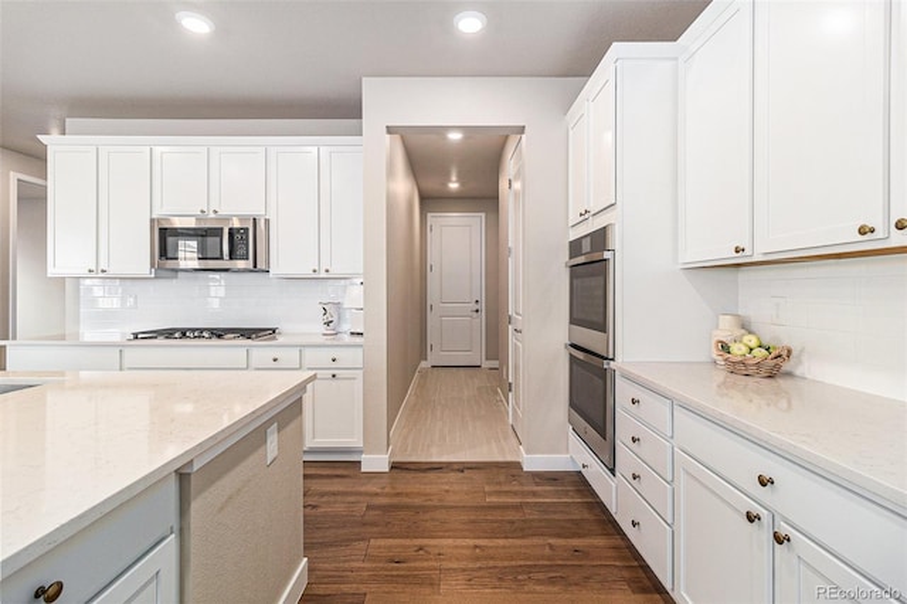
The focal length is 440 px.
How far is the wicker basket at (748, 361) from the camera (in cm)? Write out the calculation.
Opposite edges: (715, 353), (790, 358)
True span: about 30.2 cm
Span in the image = sqrt((790 - 715)^2 + (358 - 353)^2) = 75 px
Distance from the camera = focal length * true span / span in the image = 440 * 30.2 / 75 = 177.2 cm
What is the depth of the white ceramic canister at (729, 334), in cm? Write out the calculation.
Opposite edges: (742, 319), (711, 352)
True span: about 21.2 cm
Span in the image = sqrt((742 - 711)^2 + (352 - 319)^2) = 45 px
Distance from the camera = focal length * true span / span in the image = 440 * 21.2 / 45 = 207.3 cm
